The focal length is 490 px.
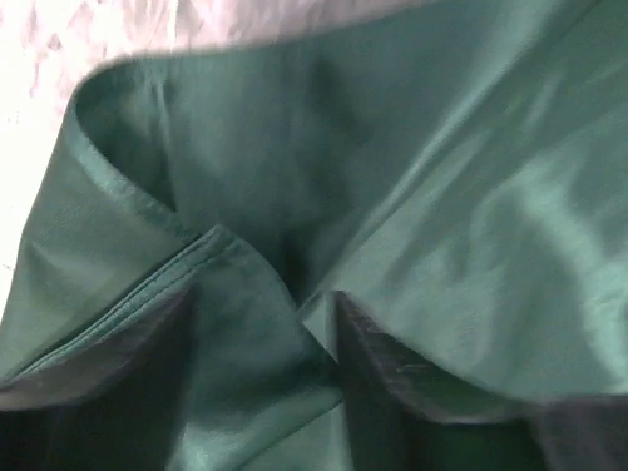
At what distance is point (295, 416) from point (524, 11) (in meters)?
0.16

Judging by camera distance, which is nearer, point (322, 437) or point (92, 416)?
point (92, 416)

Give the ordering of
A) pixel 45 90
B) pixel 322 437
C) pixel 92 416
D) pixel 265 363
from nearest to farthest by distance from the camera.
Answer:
pixel 92 416
pixel 45 90
pixel 265 363
pixel 322 437

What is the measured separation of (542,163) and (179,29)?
5.21 inches

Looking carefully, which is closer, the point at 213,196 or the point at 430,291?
the point at 213,196

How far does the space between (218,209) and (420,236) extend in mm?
73

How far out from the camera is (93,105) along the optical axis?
0.15 meters

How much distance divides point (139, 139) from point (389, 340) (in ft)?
0.34

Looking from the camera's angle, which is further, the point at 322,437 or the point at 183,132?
the point at 322,437

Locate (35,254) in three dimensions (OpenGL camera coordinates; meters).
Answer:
(-0.093, -0.006, -0.157)

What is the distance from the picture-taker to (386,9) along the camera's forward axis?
158mm

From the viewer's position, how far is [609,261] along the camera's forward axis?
7.73 inches

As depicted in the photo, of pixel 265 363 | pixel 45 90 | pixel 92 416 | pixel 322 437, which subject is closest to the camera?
pixel 92 416

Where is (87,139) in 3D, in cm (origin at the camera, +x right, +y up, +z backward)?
(-7.0, 3.0, -14.8)

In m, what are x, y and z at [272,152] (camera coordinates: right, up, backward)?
(-0.014, 0.027, -0.162)

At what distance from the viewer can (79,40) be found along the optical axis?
0.14m

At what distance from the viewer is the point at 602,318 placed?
0.20 meters

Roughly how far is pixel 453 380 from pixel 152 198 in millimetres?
113

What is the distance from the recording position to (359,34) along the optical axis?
0.16 m

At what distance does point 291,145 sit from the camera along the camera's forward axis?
162 mm

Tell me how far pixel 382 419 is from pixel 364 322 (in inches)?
1.67

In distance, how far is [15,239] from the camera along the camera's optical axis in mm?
159

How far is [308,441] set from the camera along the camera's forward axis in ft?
0.65
